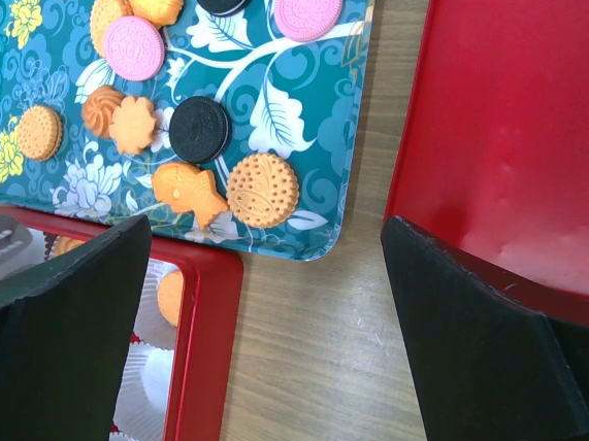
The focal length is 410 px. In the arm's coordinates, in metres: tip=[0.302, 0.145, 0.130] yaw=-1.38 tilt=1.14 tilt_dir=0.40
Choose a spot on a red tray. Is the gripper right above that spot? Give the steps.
Red tray: at (491, 175)
Going straight down, the gripper lands at: (338, 285)
Offset right in the picture ~ 0.089 m
Offset up in the picture ~ 0.055 m
Picture right, in the arm's axes = (cos(yaw), sin(yaw)) = (cos(-1.38), sin(-1.38)) = (0.190, -0.982)
Picture up, in the arm's axes = (-sin(yaw), cos(yaw)) = (0.982, 0.190)
Move = offset right * picture right + offset up * picture up = 0.089 * (0.190, -0.982) + 0.055 * (0.982, 0.190) = (0.071, -0.077) m
Target = tip + move = (0.302, 0.145) + (0.071, -0.077) = (0.373, 0.068) m
Distance to move = sqrt(0.071**2 + (-0.077)**2) = 0.105 m
Lined up (within 0.02 m)? 0.105 >= 0.02, so no
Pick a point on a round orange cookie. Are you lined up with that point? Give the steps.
Round orange cookie: at (170, 289)
Going straight down, the gripper lands at: (338, 285)
Offset right in the picture ~ -0.118 m
Offset up in the picture ~ 0.000 m
Picture right, in the arm's axes = (cos(yaw), sin(yaw)) = (cos(-1.38), sin(-1.38)) = (0.190, -0.982)
Picture up, in the arm's axes = (-sin(yaw), cos(yaw)) = (0.982, 0.190)
Move = offset right * picture right + offset up * picture up = -0.118 * (0.190, -0.982) + 0.000 * (0.982, 0.190) = (-0.022, 0.116) m
Target = tip + move = (0.302, 0.145) + (-0.022, 0.116) = (0.280, 0.261) m
Distance to move = sqrt((-0.022)**2 + 0.116**2) = 0.118 m
Lined up (within 0.02 m)? 0.118 >= 0.02, so no
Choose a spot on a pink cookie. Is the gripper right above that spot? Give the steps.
Pink cookie: at (311, 0)
Going straight down, the gripper lands at: (338, 285)
Offset right in the picture ~ 0.001 m
Offset up in the picture ~ 0.174 m
Picture right, in the arm's axes = (cos(yaw), sin(yaw)) = (cos(-1.38), sin(-1.38)) = (0.190, -0.982)
Picture up, in the arm's axes = (-sin(yaw), cos(yaw)) = (0.982, 0.190)
Move = offset right * picture right + offset up * picture up = 0.001 * (0.190, -0.982) + 0.174 * (0.982, 0.190) = (0.171, 0.032) m
Target = tip + move = (0.302, 0.145) + (0.171, 0.032) = (0.473, 0.177) m
Distance to move = sqrt(0.171**2 + 0.032**2) = 0.174 m
Lined up (within 0.02 m)? 0.174 >= 0.02, so no
